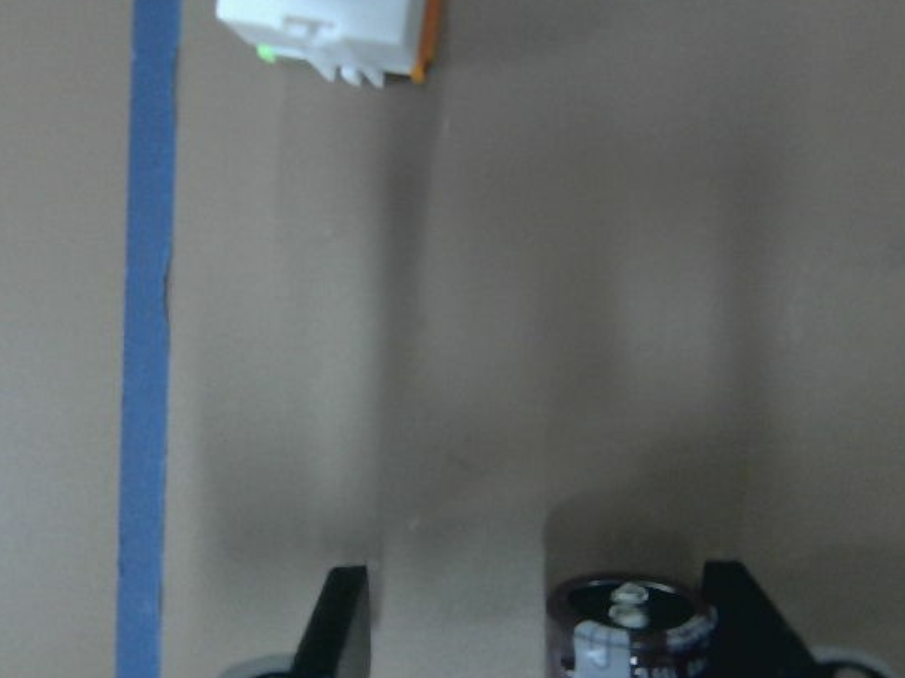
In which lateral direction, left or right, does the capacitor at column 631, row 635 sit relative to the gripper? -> Right for the capacitor at column 631, row 635.
